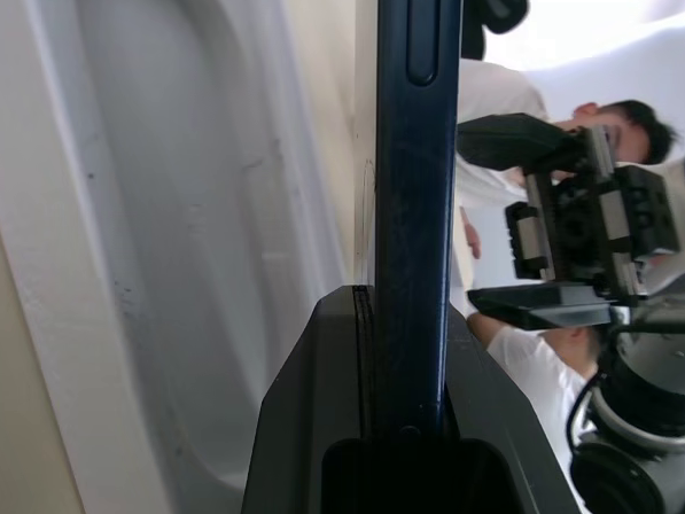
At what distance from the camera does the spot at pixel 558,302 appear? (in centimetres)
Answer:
17.0 cm.
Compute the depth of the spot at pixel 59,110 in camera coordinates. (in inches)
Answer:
3.2 in.
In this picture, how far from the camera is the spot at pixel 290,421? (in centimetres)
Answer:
6.0 cm.
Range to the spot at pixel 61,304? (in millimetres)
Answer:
83 mm.
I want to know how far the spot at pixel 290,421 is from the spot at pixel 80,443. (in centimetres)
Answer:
5.1 cm.
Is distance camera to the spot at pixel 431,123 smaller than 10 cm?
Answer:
Yes.
